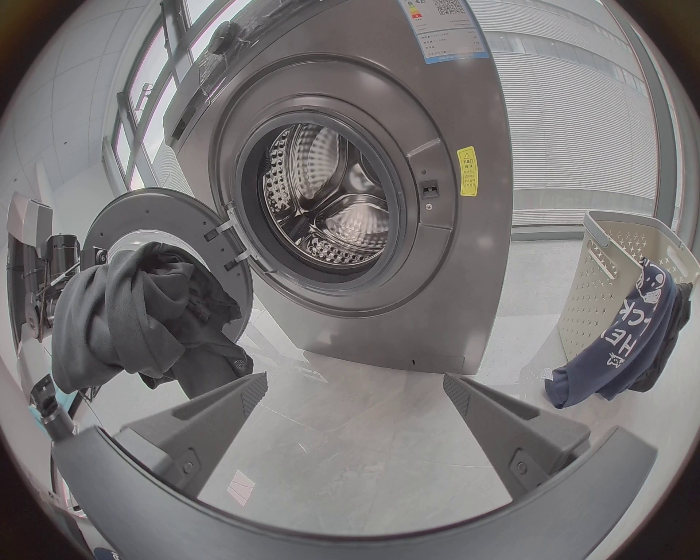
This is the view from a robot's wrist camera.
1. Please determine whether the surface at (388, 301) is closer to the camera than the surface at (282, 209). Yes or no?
Yes
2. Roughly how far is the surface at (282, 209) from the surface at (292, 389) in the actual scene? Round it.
About 23 in.
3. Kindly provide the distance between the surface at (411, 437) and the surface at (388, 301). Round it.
Around 13 in, point to point.
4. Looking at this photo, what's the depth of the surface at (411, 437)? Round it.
14 in.
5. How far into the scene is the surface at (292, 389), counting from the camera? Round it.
Around 22 in.
